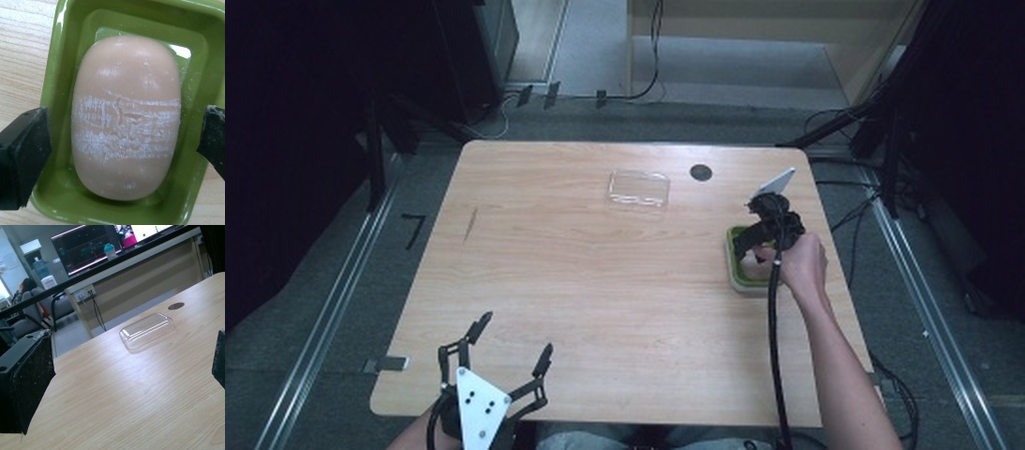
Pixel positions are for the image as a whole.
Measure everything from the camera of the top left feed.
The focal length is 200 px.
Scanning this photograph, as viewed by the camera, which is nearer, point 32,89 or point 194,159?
point 194,159

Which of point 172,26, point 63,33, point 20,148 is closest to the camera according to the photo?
point 20,148

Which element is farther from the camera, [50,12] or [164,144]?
[50,12]

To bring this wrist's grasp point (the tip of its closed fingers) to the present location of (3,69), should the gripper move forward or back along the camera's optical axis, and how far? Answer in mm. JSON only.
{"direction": "forward", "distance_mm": 20}

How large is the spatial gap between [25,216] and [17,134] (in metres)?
0.111

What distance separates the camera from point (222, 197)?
0.478 ft

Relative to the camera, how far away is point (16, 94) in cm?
13.4

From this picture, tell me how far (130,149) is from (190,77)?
0.063 metres

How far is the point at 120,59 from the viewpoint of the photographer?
0.078m

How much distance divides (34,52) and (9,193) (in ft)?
0.301

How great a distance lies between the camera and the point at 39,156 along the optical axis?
78 millimetres

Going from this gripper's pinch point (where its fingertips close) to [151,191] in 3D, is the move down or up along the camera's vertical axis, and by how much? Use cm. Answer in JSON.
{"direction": "down", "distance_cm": 2.9}

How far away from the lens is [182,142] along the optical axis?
0.121 metres

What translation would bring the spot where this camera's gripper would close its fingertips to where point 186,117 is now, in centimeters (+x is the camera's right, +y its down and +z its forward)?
(3.5, -0.3, 0.8)

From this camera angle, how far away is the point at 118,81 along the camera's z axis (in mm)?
78

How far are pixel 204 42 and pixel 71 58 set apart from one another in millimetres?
74

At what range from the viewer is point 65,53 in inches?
3.91

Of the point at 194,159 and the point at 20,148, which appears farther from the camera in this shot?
the point at 194,159

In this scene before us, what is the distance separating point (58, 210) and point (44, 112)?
0.058 meters

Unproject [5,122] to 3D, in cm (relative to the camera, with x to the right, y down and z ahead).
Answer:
(-7.2, 0.7, 13.7)

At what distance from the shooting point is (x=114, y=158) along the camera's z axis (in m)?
0.084

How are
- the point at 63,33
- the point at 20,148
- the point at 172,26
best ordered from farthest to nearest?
the point at 172,26, the point at 63,33, the point at 20,148

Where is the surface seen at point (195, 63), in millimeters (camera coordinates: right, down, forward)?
(48, -28, 116)

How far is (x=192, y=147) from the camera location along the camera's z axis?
4.42 inches

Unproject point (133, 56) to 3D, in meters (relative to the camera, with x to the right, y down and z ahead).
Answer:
(0.008, -0.021, 0.078)

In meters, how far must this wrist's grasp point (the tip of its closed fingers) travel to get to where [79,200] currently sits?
0.053

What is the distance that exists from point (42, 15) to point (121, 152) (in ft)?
0.323
